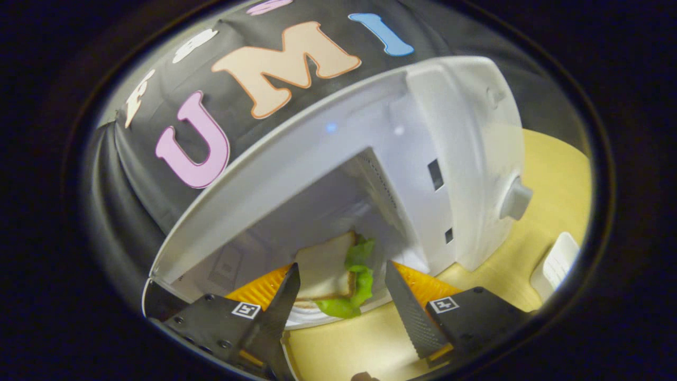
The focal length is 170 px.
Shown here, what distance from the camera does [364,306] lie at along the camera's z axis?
17.2 centimetres

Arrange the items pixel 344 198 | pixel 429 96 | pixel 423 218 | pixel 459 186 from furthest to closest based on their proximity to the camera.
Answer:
1. pixel 344 198
2. pixel 423 218
3. pixel 459 186
4. pixel 429 96

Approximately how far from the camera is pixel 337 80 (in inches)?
14.54

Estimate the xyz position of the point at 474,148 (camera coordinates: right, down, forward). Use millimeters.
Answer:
(73, -28, 65)

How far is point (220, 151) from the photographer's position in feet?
1.30

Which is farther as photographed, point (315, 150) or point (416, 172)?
point (416, 172)

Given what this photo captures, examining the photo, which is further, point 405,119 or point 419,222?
point 419,222

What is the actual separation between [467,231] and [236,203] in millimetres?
175

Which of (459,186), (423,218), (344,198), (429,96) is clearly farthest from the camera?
(344,198)

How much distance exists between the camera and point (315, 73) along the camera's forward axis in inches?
13.64

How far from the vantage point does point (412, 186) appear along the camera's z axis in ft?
0.33

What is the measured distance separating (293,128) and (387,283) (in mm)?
150

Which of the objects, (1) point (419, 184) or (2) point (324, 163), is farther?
(1) point (419, 184)

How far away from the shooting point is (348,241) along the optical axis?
0.761 ft

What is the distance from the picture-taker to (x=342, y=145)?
0.08 metres

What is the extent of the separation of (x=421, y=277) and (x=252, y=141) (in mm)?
495

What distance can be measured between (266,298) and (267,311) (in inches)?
0.58

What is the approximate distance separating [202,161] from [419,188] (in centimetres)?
57.5

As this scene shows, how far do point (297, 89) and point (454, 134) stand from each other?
17.56 inches

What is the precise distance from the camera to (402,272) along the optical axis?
0.11m

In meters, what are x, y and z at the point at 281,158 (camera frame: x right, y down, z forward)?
(-0.026, -0.019, 0.073)

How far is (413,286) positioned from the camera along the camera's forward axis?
0.09 metres

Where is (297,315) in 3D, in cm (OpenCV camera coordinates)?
(-6.4, 21.3, 19.6)
